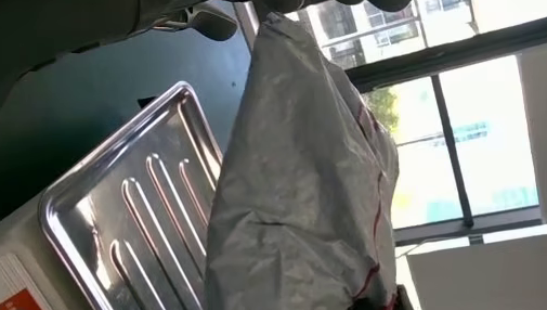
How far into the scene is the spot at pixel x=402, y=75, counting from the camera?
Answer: 229 cm
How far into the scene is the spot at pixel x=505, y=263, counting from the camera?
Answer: 224 cm
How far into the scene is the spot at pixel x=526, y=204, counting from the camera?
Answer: 245 cm
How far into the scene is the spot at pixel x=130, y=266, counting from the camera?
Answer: 35 cm
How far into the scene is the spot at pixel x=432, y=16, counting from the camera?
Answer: 215 cm
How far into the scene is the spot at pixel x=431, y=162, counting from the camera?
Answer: 249 cm
